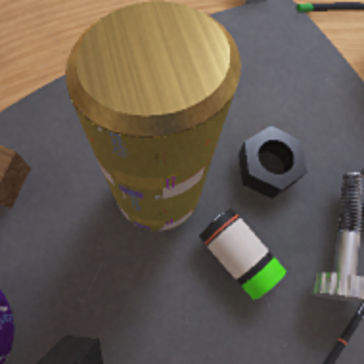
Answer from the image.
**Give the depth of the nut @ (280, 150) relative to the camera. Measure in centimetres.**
~22.8 cm.

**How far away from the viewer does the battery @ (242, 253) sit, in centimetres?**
~18.8 cm.

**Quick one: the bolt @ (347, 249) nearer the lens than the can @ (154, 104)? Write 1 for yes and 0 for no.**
0

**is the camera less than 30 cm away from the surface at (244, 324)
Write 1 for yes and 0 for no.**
1

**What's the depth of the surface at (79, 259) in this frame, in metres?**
~0.208 m.

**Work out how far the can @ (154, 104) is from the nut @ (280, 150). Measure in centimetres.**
~15.4 cm.

